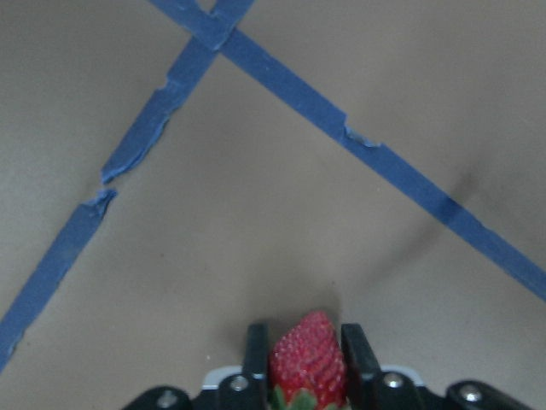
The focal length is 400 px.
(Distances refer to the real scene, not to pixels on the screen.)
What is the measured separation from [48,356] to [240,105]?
0.115 m

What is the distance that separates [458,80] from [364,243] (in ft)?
0.230

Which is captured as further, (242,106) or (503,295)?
(503,295)

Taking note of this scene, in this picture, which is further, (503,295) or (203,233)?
(503,295)

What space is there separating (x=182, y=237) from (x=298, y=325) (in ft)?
0.179

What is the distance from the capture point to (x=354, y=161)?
147mm

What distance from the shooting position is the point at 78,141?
0.133 meters

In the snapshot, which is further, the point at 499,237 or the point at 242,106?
the point at 499,237

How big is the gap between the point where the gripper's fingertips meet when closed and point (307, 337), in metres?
0.023

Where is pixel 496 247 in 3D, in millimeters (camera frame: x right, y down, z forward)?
(90, 17, 161)

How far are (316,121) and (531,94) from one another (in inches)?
3.36

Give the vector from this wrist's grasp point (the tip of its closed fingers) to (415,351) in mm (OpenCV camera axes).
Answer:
(47, 3, 4)

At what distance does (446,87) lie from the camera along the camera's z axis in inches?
5.77

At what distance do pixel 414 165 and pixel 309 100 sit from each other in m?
0.047

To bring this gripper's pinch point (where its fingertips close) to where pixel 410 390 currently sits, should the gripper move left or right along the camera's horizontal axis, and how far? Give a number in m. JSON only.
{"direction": "right", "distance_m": 0.025}

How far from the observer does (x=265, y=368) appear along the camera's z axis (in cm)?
12.4

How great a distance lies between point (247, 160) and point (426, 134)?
0.068 meters

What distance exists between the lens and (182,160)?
0.455 feet

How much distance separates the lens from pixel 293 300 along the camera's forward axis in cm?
15.4

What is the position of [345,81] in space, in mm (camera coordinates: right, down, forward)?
(26, -45, 141)

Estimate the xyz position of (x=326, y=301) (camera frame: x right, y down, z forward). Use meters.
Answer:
(0.020, 0.037, 0.156)

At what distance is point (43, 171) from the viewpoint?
0.133 m

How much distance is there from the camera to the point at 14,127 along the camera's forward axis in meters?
0.130

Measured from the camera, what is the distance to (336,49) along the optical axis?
0.456 ft
